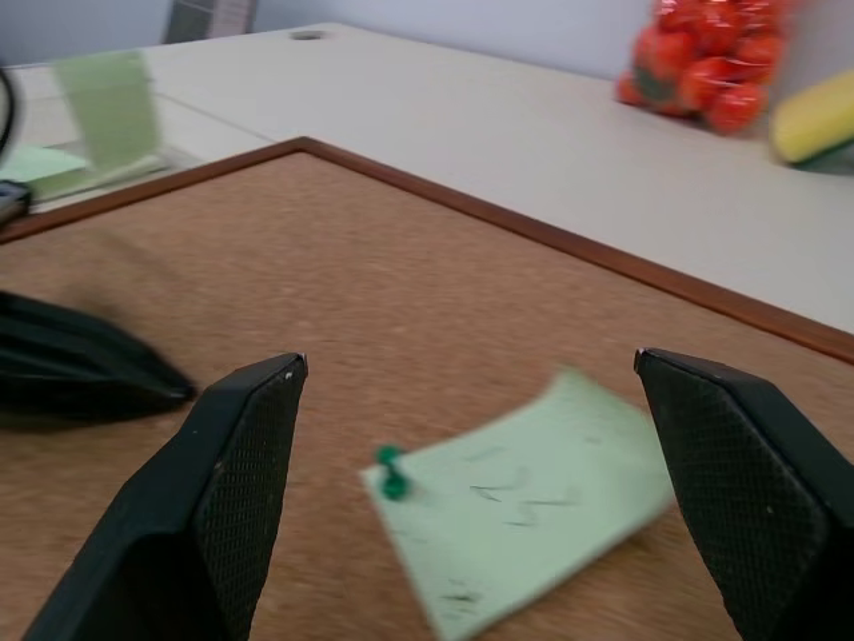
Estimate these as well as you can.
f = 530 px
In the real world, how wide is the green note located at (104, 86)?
Around 4.5 cm.
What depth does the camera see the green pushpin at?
Around 13.9 cm.
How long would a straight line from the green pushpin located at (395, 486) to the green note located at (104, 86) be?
Around 30.4 cm.
